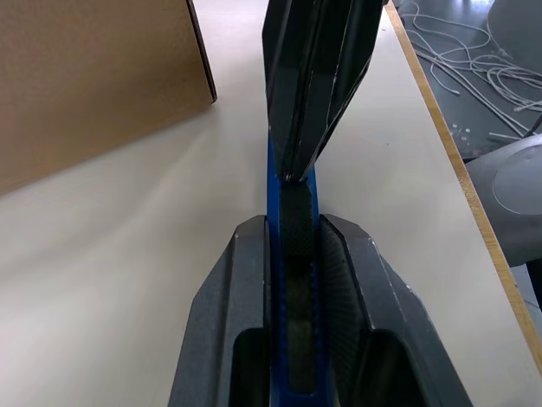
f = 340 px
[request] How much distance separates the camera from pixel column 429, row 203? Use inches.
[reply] 4.5
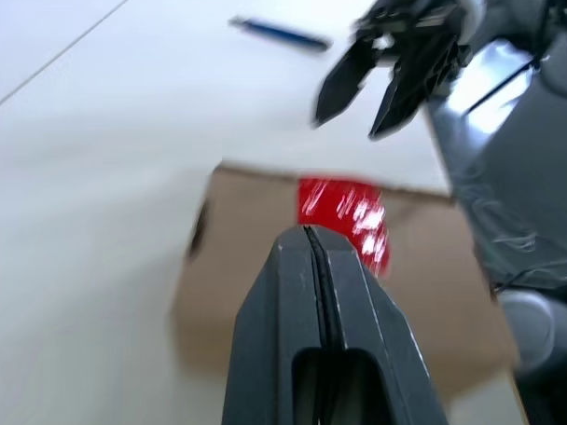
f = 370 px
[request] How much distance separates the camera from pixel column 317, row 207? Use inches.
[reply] 7.6
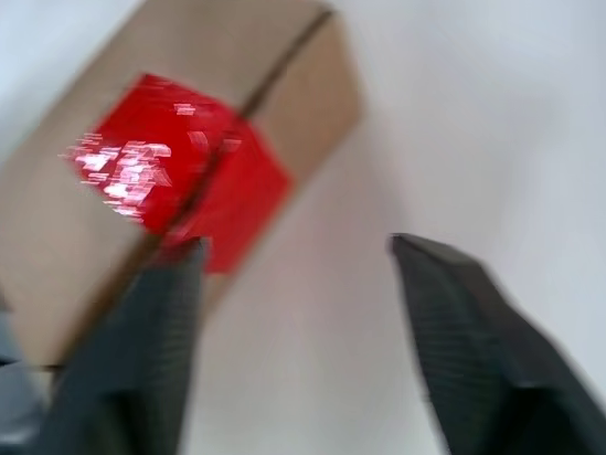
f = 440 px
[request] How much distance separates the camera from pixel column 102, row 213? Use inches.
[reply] 5.4
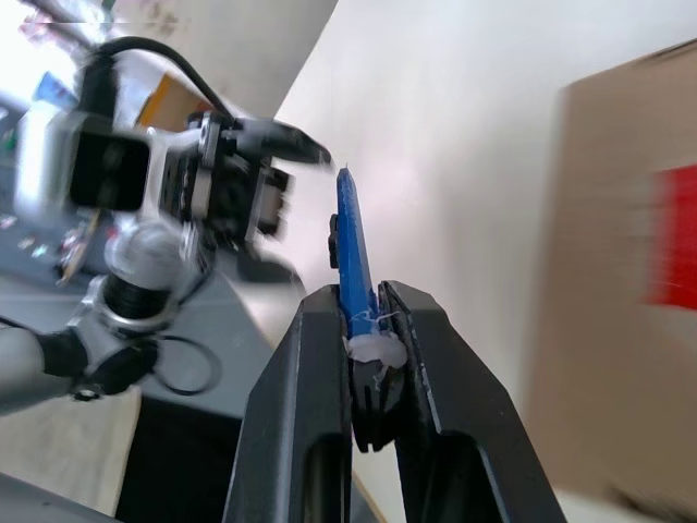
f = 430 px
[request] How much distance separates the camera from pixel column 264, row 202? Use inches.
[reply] 8.9
